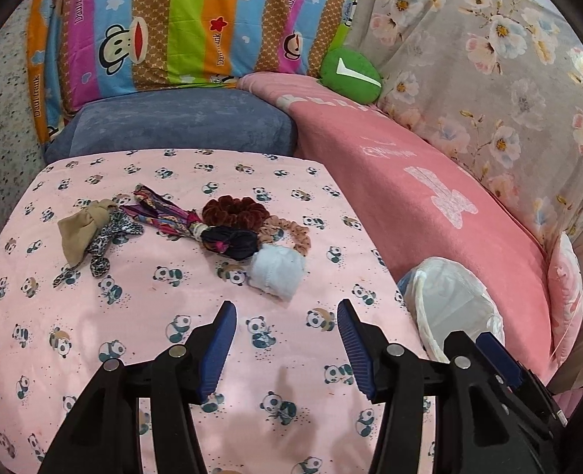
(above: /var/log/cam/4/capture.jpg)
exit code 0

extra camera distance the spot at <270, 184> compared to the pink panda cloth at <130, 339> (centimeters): 23.3
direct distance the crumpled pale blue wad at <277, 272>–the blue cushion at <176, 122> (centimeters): 54.2
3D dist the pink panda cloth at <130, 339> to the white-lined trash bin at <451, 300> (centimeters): 57.1
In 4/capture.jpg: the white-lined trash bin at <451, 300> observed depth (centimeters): 42.6
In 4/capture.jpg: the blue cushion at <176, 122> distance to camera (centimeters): 54.0
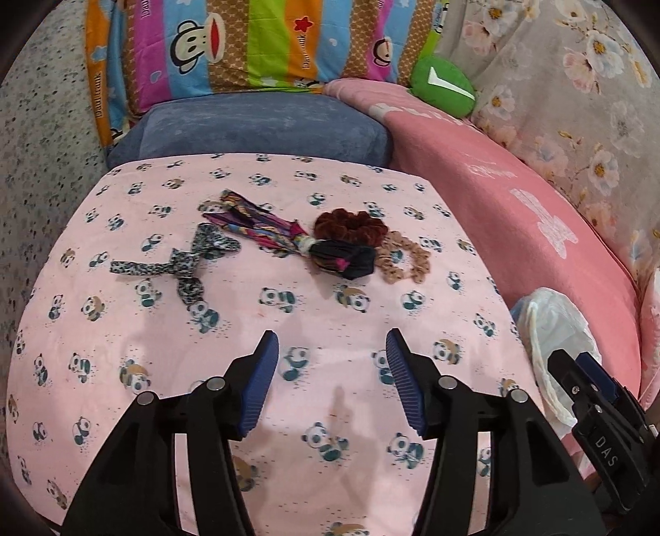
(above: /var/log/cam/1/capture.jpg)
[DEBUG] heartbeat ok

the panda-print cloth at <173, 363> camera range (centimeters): 17.8
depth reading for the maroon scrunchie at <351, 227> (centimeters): 30.2
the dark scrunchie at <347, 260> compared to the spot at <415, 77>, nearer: dark scrunchie at <347, 260>
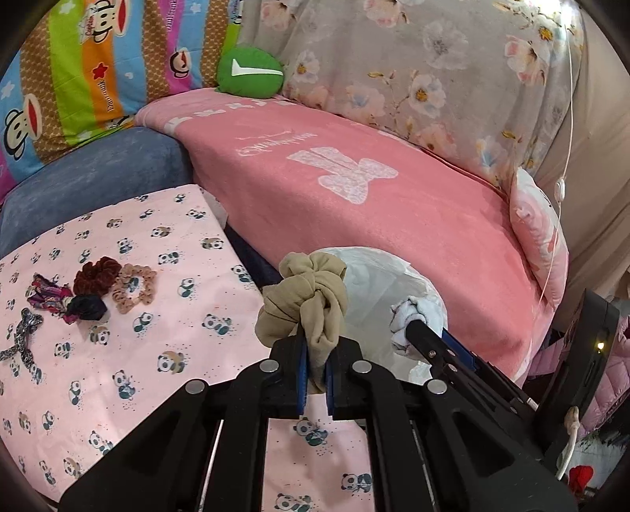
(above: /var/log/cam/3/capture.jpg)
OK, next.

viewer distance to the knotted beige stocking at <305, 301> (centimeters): 11.5
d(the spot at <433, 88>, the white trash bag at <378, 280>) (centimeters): 80.5
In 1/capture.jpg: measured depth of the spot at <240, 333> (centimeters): 21.1
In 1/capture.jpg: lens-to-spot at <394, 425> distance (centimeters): 18.4
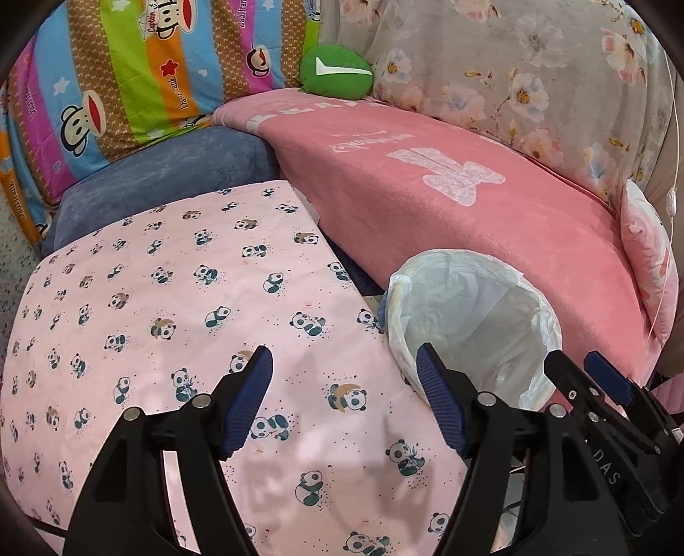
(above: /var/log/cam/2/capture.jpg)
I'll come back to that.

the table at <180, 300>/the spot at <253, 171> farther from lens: spot at <253, 171>
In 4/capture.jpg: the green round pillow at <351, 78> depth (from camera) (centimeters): 102.9
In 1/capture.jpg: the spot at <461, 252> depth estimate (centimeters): 35.3
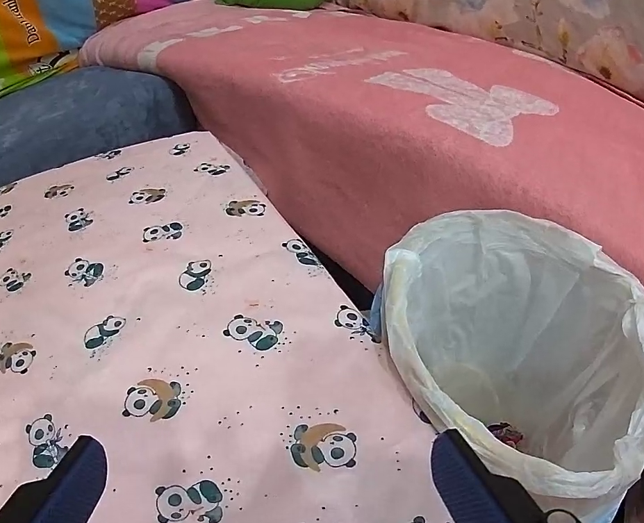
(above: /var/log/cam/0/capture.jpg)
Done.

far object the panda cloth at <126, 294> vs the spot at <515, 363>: spot at <515, 363>
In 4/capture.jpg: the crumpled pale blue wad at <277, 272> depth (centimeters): 24.7
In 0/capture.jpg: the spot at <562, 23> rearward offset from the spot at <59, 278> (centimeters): 46.8
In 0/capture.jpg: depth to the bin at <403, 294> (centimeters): 28.5
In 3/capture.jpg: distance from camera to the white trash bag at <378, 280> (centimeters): 43.5
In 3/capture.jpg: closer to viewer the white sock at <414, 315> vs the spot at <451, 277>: white sock at <414, 315>
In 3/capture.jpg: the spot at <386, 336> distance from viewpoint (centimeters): 45.2
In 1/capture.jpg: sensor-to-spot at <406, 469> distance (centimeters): 15.8
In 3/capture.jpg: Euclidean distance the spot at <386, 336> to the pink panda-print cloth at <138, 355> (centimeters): 42.7
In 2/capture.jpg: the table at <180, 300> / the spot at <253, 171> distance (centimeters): 57.6
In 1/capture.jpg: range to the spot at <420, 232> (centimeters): 35.9
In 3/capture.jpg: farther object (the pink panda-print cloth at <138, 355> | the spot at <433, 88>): spot at <433, 88>
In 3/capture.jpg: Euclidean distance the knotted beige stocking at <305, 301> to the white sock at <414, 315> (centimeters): 11.8
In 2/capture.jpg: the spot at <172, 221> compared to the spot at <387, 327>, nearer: spot at <387, 327>
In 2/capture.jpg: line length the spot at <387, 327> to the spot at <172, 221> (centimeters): 39.3
